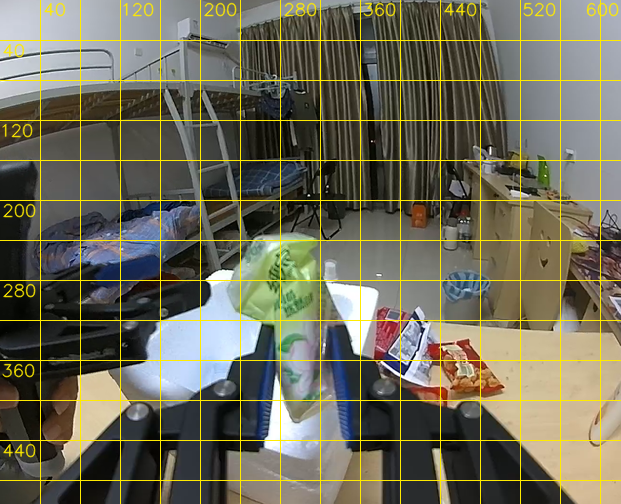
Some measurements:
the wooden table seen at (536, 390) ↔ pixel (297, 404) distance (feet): 1.3
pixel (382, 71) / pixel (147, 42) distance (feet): 8.5
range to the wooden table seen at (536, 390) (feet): 0.9
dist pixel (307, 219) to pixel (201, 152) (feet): 4.8
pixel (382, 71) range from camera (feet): 9.3
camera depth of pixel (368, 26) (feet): 9.0
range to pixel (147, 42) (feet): 6.6
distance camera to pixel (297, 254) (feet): 0.4
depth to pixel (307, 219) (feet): 11.1
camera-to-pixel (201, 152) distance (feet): 10.0
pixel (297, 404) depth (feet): 0.3
